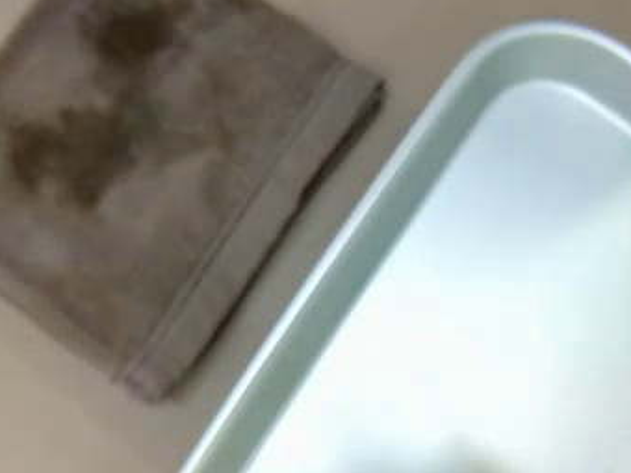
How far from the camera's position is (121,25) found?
0.933ft

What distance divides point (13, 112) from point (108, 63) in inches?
1.87

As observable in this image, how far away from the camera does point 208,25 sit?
0.920ft

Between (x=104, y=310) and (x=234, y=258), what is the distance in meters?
0.055

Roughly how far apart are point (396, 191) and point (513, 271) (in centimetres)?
5.7

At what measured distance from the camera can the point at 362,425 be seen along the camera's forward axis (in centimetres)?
24.7

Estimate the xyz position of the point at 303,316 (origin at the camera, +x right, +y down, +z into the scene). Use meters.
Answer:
(-0.004, 0.028, 0.236)

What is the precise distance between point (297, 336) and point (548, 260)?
4.08 inches

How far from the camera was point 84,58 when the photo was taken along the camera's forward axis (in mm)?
282

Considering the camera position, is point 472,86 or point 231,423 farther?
point 472,86

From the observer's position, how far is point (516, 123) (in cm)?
27.1

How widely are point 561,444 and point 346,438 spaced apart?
0.084m

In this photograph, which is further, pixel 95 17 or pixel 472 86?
pixel 95 17

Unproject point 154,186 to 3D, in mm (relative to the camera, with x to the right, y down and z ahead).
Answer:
(-64, -21, 265)

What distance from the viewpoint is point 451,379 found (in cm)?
25.0

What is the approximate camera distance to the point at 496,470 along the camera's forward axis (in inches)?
9.49

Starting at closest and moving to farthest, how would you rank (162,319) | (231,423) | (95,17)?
(231,423), (162,319), (95,17)

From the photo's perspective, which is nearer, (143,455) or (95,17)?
(143,455)

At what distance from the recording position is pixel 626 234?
25.9 cm

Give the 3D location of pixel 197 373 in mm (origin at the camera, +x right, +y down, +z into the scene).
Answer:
(-46, 52, 259)

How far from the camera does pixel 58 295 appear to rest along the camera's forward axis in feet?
0.845

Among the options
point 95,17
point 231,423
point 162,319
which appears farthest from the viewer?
point 95,17

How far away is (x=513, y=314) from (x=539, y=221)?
3.9cm
